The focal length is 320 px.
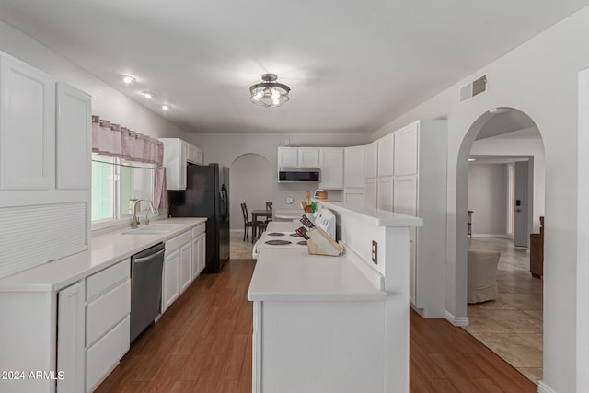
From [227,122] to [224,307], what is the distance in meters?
3.08

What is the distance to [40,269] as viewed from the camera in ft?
6.12

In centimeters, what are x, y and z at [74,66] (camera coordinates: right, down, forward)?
(-196, -115, 281)

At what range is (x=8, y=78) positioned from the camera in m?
1.67

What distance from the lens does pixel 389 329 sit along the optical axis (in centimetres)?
155

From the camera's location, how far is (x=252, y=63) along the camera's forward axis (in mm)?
2799

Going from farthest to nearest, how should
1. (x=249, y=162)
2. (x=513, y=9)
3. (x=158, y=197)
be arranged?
1. (x=249, y=162)
2. (x=158, y=197)
3. (x=513, y=9)

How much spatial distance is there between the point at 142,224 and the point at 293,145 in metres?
3.28

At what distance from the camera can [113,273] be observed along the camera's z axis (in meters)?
2.20

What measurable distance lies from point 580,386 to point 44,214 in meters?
3.33

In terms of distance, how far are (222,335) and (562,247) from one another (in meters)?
2.69

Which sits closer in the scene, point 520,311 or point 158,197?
point 520,311

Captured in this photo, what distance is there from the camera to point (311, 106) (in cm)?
428

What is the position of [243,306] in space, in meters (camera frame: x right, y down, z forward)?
(-0.58, 1.25, 3.62)

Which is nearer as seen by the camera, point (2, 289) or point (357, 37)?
point (2, 289)

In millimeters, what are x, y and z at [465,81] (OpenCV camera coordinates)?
(1684, -1135, 3121)

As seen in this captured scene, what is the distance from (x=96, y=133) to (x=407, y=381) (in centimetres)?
308

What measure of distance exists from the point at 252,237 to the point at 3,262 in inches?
258

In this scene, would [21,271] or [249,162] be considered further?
[249,162]

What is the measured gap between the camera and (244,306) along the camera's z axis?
11.9ft

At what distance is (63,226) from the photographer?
2139 millimetres

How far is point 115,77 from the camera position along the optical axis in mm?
3170

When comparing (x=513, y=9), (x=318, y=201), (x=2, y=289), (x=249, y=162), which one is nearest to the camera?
(x=2, y=289)
